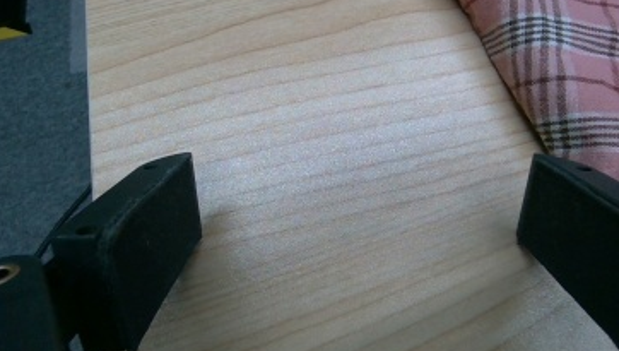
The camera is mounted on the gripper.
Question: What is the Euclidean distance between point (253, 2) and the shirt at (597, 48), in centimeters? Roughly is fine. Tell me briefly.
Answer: From point (253, 2) to the shirt at (597, 48) it is 11 cm.

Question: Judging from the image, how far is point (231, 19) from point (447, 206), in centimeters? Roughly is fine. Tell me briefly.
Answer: Between point (231, 19) and point (447, 206), the distance is 10 cm.

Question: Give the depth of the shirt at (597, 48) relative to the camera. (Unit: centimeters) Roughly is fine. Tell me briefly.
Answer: The distance between the lens and the shirt at (597, 48) is 10 cm.

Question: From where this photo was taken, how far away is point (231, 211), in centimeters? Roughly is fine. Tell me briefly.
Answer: The depth of point (231, 211) is 10 cm.

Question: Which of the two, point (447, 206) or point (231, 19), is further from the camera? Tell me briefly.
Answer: Seen from the camera, of point (447, 206) and point (231, 19) the further one is point (231, 19).

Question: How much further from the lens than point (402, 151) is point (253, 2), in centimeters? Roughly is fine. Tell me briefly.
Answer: The difference in camera distance, point (253, 2) minus point (402, 151), is 3 cm.

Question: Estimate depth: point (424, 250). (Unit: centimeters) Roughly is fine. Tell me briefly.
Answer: The distance between the lens and point (424, 250) is 10 cm.

